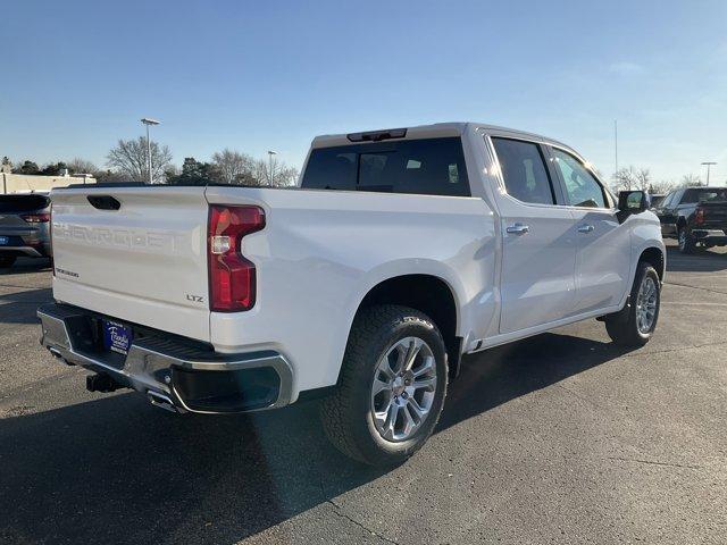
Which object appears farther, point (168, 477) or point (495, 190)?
point (495, 190)

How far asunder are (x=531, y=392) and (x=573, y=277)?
3.22 feet

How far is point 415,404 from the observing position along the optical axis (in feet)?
11.1

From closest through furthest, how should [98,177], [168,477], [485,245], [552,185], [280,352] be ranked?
1. [280,352]
2. [168,477]
3. [485,245]
4. [552,185]
5. [98,177]

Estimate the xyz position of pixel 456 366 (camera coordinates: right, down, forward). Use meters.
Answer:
(0.61, 0.61, 3.76)

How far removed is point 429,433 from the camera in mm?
3455

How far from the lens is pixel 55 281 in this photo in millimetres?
3582

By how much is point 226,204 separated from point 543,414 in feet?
9.21

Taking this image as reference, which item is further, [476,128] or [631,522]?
[476,128]

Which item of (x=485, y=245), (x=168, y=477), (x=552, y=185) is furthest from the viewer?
(x=552, y=185)

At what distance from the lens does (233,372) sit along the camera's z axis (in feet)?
8.15

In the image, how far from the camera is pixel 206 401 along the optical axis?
2516 millimetres

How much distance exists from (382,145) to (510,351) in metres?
2.57

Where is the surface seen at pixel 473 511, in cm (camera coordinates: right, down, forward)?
(54, 119, 285)

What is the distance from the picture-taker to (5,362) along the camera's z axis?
207 inches

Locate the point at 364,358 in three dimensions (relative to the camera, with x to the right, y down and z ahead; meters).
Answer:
(0.00, 0.44, 2.95)

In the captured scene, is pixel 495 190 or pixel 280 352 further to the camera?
pixel 495 190

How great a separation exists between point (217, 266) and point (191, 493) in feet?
4.30

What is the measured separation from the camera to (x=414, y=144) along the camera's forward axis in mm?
4281

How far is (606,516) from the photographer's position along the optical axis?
282 centimetres

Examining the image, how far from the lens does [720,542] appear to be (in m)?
2.62

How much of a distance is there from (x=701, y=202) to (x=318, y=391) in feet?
51.6

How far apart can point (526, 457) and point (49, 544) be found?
253 cm
